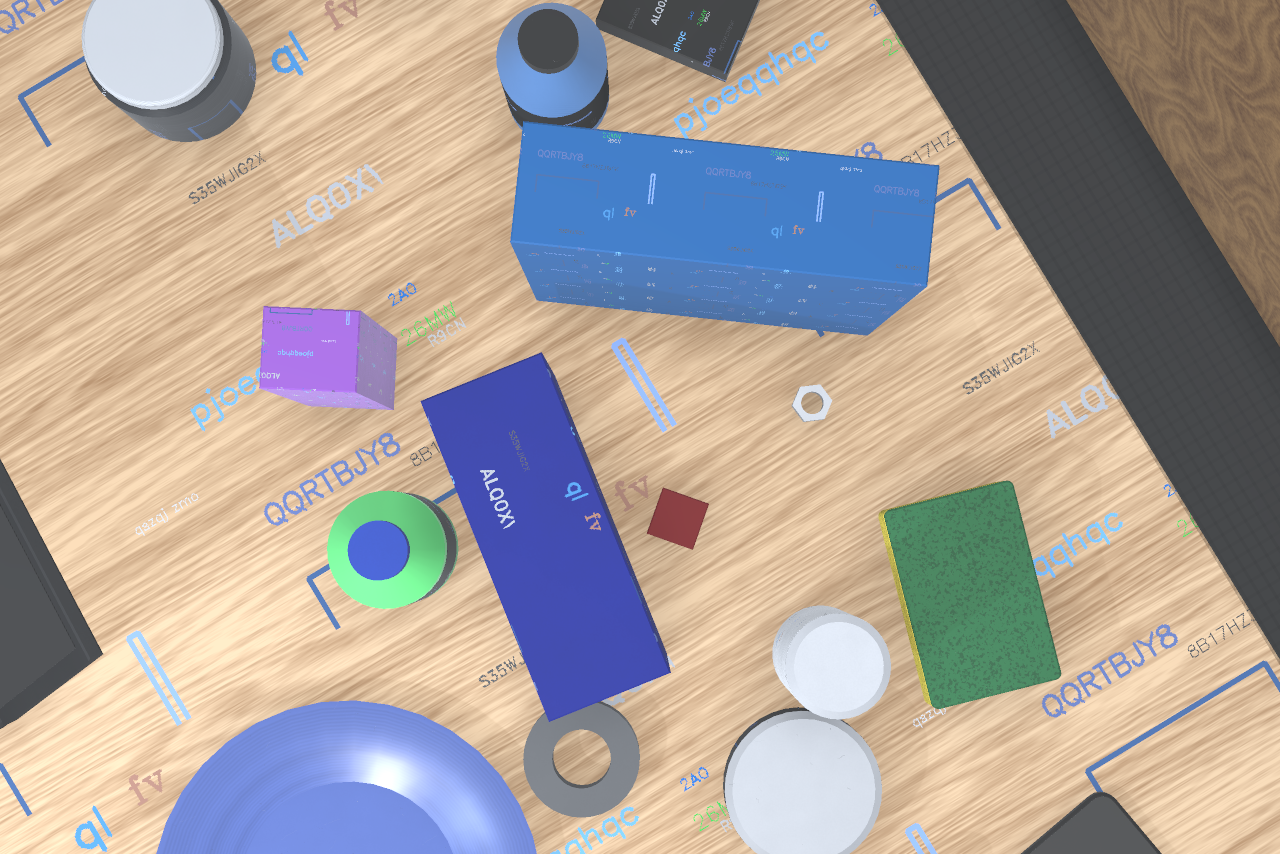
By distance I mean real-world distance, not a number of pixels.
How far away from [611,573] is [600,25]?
35.0cm

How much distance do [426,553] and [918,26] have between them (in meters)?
1.070

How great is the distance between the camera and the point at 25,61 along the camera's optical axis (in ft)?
4.676

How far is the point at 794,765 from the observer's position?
1.376m

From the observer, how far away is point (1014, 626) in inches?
54.08

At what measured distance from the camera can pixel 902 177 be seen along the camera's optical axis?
3.693 feet

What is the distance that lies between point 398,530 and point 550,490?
98 mm

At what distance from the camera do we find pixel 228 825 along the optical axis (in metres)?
1.399

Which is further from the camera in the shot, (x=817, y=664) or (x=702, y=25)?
(x=702, y=25)

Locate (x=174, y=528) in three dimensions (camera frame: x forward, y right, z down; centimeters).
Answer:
(141.5, -25.8, 5.6)

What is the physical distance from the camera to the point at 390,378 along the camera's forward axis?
1.391m

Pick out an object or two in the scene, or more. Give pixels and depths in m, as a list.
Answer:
- box (547,536): 1.219 m
- can (802,785): 1.375 m

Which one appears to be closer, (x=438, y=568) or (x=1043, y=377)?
(x=438, y=568)

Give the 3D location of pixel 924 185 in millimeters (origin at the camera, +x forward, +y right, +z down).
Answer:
(1125, 125, -106)

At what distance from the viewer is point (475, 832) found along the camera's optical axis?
139.9 cm

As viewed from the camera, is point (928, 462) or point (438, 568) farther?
point (928, 462)

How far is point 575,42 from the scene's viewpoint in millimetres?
1260

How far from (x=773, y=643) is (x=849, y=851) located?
12.1 cm
